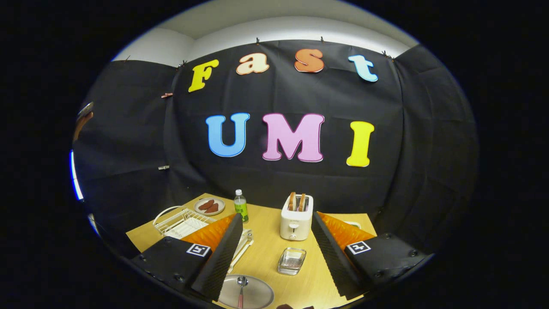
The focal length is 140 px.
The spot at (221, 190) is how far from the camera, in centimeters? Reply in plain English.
The spot at (221, 190) has a depth from the camera of 93.6 centimeters.
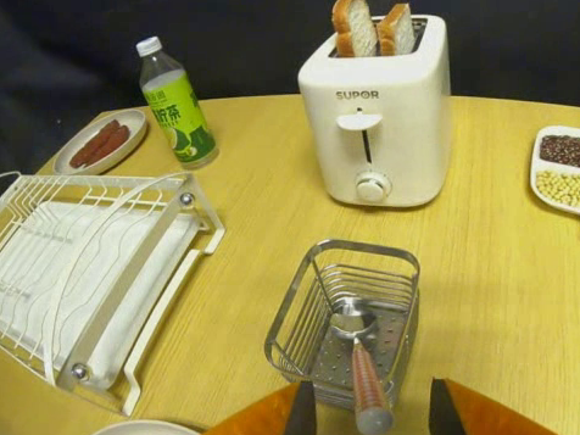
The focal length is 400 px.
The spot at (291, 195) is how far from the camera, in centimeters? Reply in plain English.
The spot at (291, 195) has a depth from the camera of 44.4 centimeters.
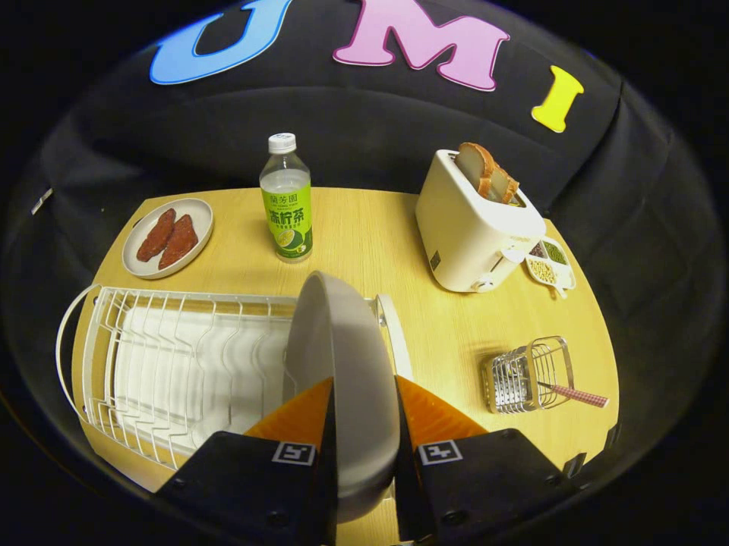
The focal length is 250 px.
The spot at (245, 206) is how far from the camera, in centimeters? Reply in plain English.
The spot at (245, 206) has a depth from the camera of 42.2 centimeters.
